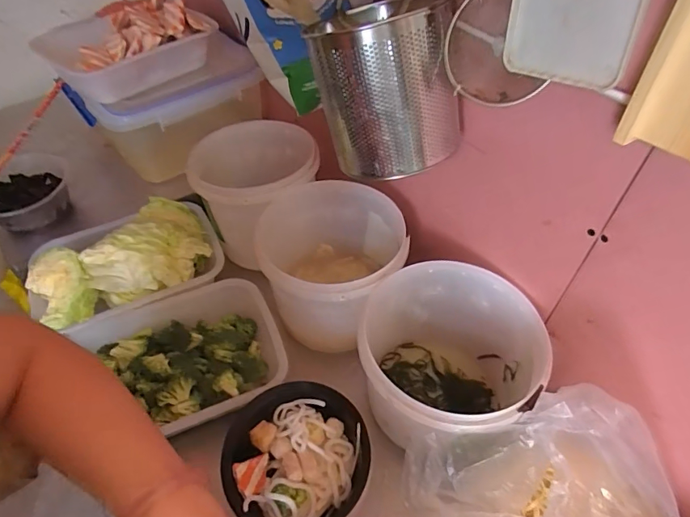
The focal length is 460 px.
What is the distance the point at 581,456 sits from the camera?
1.516 ft

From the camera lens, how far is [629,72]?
0.350 meters

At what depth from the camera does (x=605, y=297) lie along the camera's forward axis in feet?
1.581

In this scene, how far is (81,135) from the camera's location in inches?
41.13

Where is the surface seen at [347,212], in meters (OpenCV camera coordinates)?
(0.003, -0.077, 0.751)

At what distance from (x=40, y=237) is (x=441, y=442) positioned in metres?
0.806

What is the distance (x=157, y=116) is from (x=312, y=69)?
41.1cm

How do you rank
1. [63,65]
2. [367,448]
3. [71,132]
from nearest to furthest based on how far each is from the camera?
[367,448], [63,65], [71,132]

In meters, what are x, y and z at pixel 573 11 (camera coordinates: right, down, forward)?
(0.175, -0.190, 0.355)

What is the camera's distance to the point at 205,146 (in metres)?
0.861

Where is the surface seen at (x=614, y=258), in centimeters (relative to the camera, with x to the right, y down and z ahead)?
(26.4, 0.0, 45.4)

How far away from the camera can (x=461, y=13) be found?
1.390 feet

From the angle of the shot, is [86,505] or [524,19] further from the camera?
[86,505]

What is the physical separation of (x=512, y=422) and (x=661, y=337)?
6.51 inches

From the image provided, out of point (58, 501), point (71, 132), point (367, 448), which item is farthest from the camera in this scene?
point (58, 501)

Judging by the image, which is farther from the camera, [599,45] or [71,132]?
[71,132]

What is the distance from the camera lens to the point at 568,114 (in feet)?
1.402

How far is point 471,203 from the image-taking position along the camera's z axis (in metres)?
0.612

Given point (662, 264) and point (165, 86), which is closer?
point (662, 264)

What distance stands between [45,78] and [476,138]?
1194 millimetres

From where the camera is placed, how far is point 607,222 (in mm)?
441

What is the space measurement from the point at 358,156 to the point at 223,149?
456 mm

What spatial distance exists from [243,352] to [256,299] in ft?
0.297
